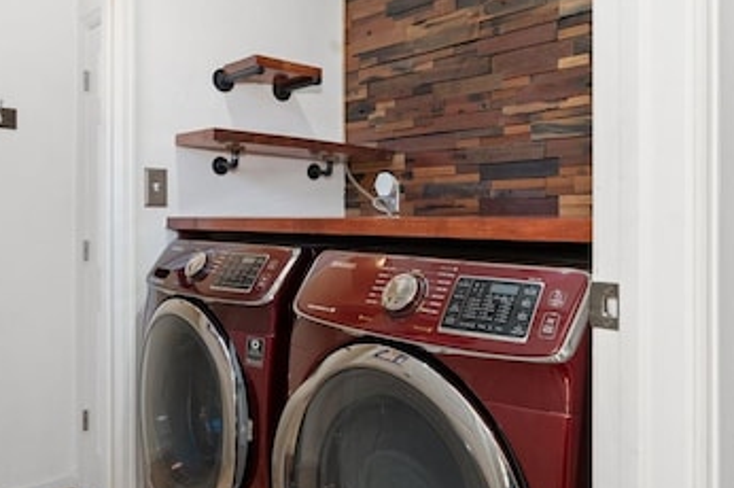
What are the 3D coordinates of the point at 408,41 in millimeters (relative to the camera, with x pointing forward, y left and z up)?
(2463, -165, 799)

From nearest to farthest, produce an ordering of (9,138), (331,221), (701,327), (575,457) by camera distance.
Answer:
1. (701,327)
2. (575,457)
3. (331,221)
4. (9,138)

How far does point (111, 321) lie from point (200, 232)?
1.35 ft

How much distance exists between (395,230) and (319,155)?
1336mm

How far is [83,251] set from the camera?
8.53 ft

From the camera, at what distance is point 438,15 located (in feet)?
7.76

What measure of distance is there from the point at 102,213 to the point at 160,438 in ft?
2.44

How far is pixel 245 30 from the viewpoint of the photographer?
239 cm

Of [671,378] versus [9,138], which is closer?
[671,378]

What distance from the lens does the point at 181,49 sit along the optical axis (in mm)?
2207

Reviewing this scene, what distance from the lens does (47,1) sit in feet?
8.26

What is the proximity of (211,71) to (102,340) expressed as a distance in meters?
1.00

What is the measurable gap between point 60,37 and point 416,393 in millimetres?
2239

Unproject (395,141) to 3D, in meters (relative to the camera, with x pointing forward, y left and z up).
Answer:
(2.53, -0.12, 0.42)

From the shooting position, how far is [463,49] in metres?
2.28

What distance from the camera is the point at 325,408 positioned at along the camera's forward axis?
1.27m

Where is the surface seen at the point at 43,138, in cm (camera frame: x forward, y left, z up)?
(254, 127, 42)

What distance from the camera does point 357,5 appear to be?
2.68 metres

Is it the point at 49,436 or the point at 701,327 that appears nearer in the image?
the point at 701,327

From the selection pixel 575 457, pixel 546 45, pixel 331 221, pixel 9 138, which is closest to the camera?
pixel 575 457

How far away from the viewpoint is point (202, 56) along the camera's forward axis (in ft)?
7.44

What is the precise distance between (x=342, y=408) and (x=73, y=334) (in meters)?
1.80

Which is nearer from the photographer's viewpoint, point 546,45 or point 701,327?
point 701,327
